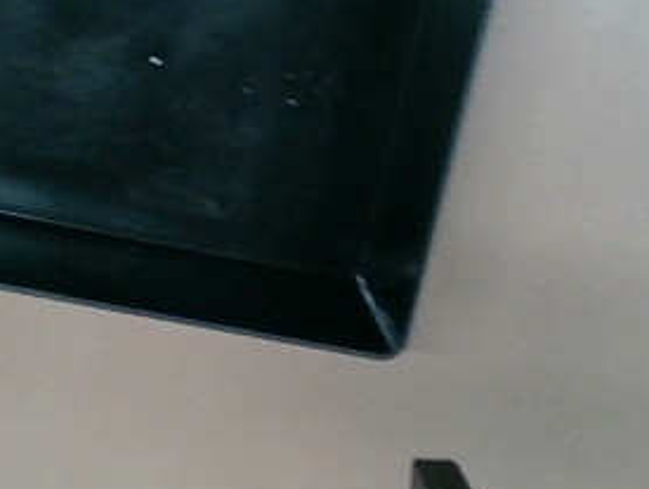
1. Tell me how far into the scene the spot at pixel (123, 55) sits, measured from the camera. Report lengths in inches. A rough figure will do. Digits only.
21
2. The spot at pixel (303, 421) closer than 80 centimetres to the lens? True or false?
true
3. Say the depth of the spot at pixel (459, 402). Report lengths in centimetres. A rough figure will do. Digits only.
62
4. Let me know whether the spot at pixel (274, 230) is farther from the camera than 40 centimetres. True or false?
true
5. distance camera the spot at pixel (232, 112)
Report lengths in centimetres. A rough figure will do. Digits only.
55
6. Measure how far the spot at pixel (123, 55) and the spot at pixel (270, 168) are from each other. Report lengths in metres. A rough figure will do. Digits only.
0.11
